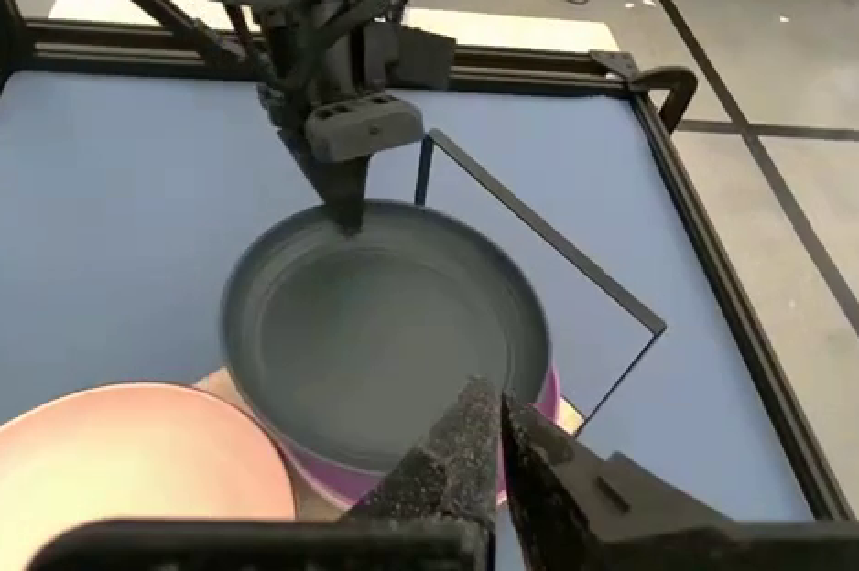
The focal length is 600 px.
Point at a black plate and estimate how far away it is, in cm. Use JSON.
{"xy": [381, 313], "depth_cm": 41.0}
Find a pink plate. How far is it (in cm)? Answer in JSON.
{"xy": [129, 451], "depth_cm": 35.6}
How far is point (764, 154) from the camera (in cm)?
215.9
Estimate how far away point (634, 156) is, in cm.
69.5
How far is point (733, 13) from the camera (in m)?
2.79
